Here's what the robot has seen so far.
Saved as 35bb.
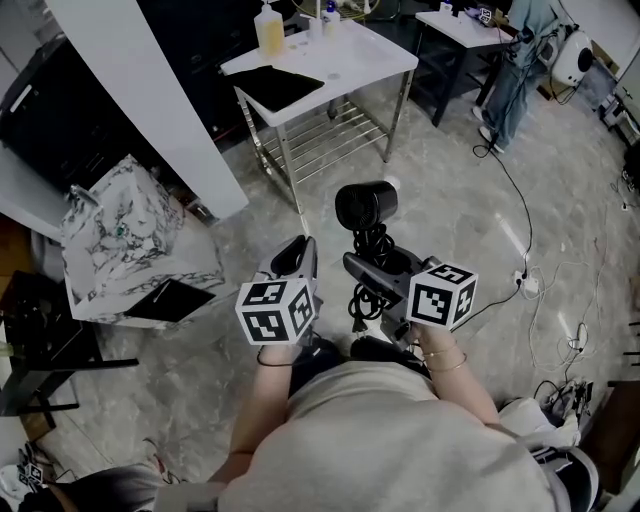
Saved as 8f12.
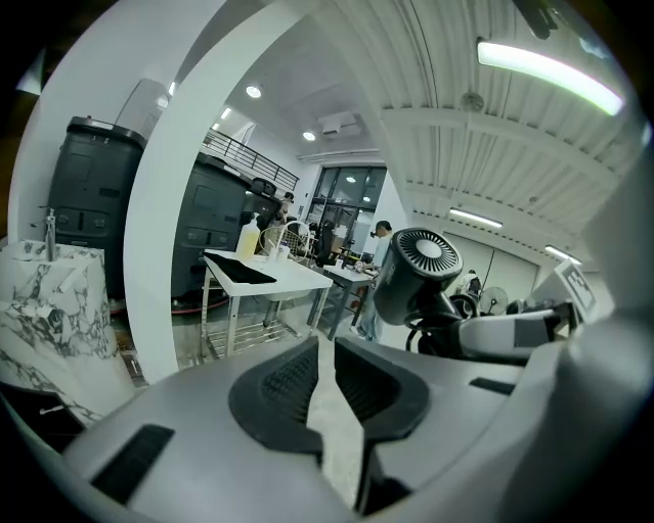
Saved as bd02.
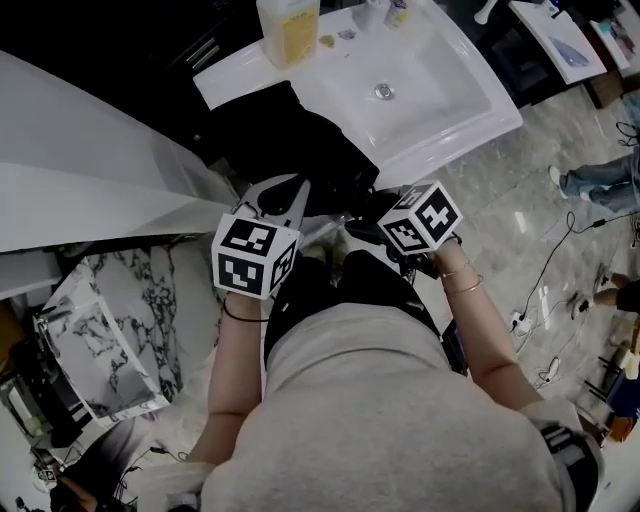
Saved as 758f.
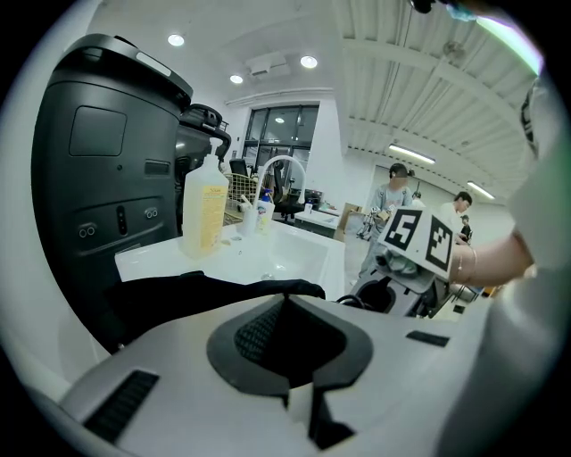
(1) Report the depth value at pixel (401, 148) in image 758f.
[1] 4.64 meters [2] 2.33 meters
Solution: [2]
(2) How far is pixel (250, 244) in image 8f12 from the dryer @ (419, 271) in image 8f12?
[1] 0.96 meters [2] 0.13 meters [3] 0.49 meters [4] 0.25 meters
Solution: [1]
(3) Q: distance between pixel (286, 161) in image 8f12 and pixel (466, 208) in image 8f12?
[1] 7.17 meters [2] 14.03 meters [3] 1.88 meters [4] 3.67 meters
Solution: [1]
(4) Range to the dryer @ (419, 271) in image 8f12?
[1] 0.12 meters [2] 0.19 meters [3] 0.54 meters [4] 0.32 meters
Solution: [1]
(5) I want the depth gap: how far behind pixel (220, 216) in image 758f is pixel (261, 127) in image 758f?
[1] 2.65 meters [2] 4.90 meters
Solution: [2]
